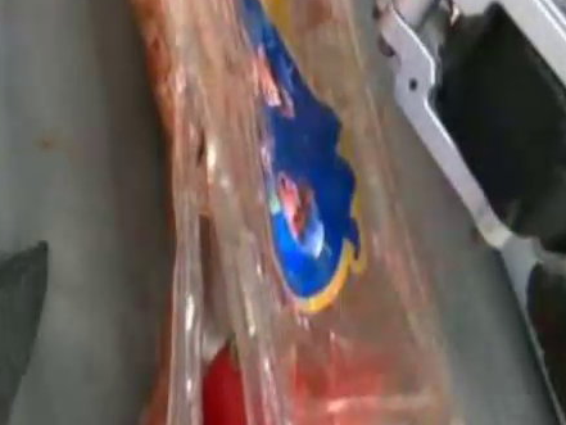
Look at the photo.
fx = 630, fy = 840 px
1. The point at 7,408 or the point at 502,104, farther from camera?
point at 502,104
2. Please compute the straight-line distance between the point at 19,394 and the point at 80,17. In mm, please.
82
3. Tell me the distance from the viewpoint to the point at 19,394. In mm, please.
113
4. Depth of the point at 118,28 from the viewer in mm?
177
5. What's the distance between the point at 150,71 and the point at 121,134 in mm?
20
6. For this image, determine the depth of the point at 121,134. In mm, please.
162
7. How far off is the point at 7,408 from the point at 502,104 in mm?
118
